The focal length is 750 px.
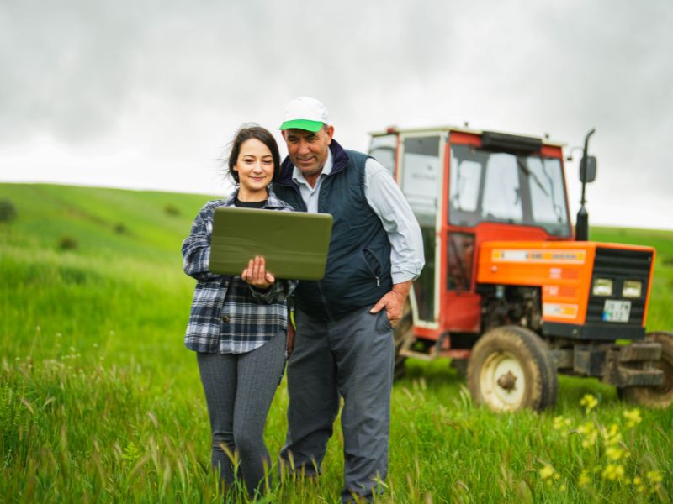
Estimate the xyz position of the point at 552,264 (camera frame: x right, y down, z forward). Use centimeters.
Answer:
(183, 10, 639)

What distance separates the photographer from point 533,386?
5902 millimetres

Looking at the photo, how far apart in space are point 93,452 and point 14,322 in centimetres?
770

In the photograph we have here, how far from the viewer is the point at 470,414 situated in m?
5.59

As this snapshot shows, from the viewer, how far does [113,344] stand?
9664mm

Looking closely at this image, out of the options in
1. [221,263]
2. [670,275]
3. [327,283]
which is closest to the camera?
[221,263]

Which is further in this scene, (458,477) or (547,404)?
(547,404)

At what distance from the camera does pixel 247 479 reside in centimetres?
329

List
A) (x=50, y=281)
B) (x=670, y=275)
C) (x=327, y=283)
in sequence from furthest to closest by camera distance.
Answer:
(x=670, y=275)
(x=50, y=281)
(x=327, y=283)

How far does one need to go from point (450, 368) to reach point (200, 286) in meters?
6.15

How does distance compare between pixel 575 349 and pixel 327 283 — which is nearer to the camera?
pixel 327 283

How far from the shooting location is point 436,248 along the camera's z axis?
680 cm

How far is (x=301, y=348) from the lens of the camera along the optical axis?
3932 millimetres

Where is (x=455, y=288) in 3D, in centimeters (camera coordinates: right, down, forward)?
(109, 34, 690)

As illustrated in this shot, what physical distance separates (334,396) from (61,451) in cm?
150

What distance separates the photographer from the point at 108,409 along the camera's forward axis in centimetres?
496

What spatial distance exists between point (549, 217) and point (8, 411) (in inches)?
200

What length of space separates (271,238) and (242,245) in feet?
0.39

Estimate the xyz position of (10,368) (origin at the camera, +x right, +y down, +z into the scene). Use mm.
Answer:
(-2276, 813, 5254)

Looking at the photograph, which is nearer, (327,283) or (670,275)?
(327,283)

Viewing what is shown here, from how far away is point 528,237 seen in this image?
7.07 meters

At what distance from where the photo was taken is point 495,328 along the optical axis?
637cm

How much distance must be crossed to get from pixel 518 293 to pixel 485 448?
2.50 m
